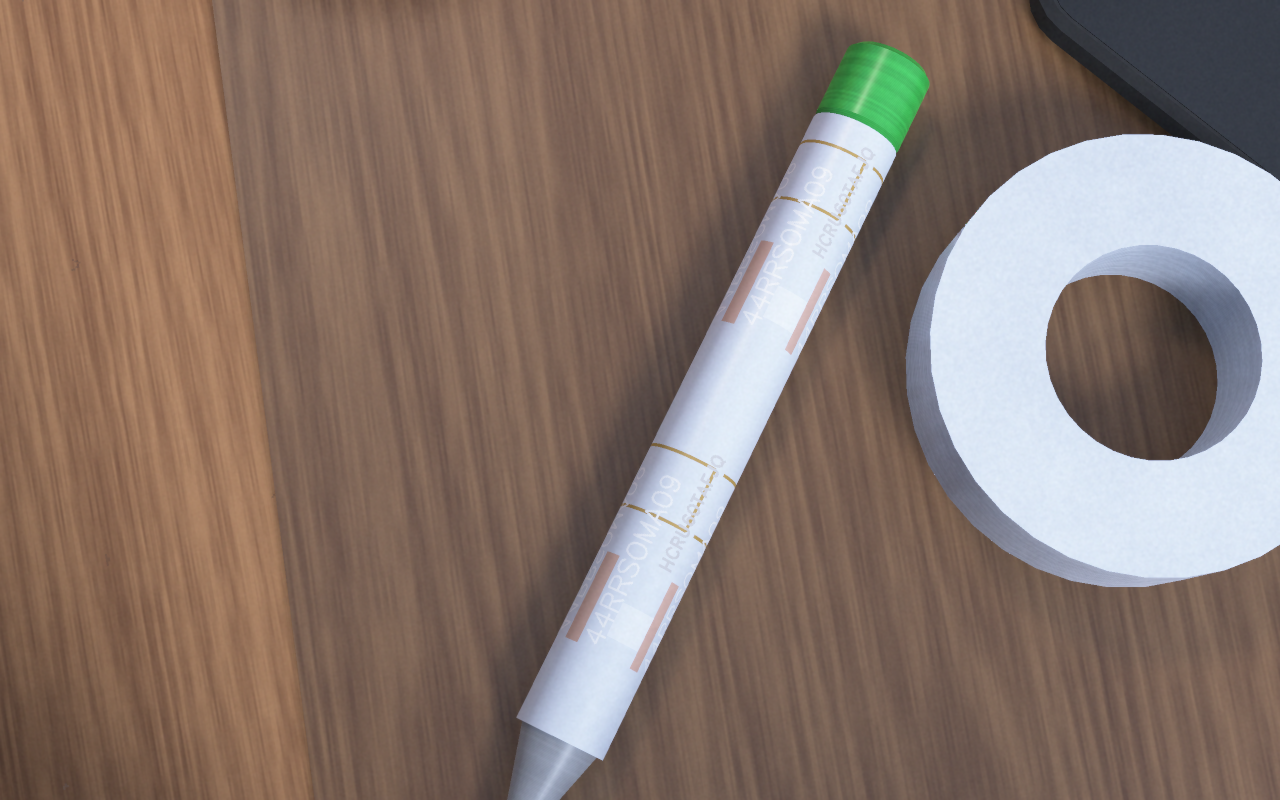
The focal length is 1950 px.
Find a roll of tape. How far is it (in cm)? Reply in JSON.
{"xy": [1009, 401], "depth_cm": 28.1}
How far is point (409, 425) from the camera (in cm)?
29.5
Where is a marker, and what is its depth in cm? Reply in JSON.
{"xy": [715, 421], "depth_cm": 28.4}
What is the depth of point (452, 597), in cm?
29.1
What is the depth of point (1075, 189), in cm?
28.7
